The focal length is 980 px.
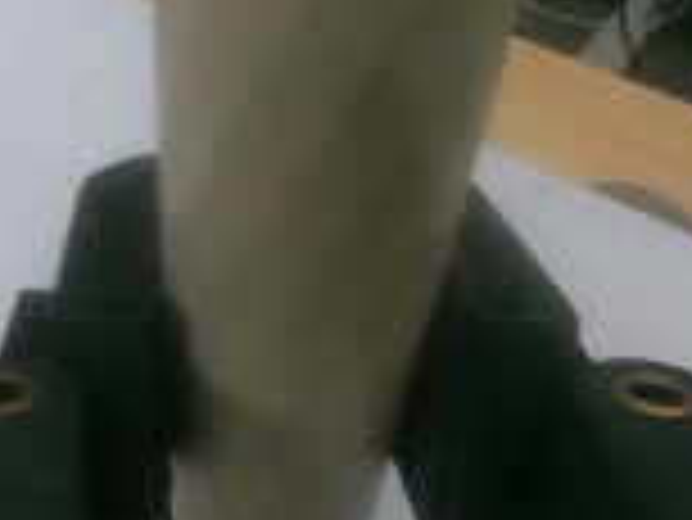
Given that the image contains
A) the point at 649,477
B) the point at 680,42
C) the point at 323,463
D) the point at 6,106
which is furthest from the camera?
the point at 680,42

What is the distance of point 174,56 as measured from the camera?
0.227ft

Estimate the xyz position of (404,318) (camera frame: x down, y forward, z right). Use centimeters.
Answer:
(0.5, 8.5, 0.5)

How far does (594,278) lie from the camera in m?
0.31

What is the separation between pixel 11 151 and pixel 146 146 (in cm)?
4.4

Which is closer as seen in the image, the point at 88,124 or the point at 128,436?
the point at 128,436

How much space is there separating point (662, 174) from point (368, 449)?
1.011 feet

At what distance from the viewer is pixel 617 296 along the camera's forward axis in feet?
1.01

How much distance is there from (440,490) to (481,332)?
1.6cm

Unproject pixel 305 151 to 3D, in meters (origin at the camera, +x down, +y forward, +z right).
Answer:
(-0.008, 0.069, -0.003)

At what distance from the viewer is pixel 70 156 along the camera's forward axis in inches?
12.18

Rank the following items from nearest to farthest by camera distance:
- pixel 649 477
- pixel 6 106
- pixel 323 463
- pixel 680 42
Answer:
pixel 649 477 → pixel 323 463 → pixel 6 106 → pixel 680 42

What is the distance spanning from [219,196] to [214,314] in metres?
0.01

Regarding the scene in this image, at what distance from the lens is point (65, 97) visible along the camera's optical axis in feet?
1.08

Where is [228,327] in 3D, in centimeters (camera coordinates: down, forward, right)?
(0.6, 8.2, -1.0)

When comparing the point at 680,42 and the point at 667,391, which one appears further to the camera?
the point at 680,42

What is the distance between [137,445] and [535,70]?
14.01 inches

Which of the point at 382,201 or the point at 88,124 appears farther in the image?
the point at 88,124

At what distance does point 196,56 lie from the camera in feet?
0.22

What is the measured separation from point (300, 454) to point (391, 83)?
40mm

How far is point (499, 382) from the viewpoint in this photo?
0.08 m

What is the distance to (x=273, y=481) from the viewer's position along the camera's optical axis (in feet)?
0.31

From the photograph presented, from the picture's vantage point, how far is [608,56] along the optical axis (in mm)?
1552
